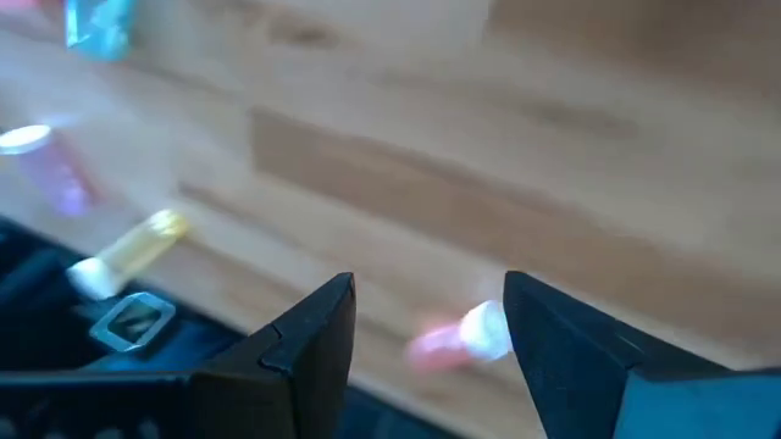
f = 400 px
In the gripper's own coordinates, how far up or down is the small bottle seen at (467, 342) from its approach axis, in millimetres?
82 mm down.
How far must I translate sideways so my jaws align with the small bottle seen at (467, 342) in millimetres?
26 mm to the right.
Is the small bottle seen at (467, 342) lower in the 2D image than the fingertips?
Yes.
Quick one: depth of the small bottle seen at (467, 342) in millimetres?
214 mm.
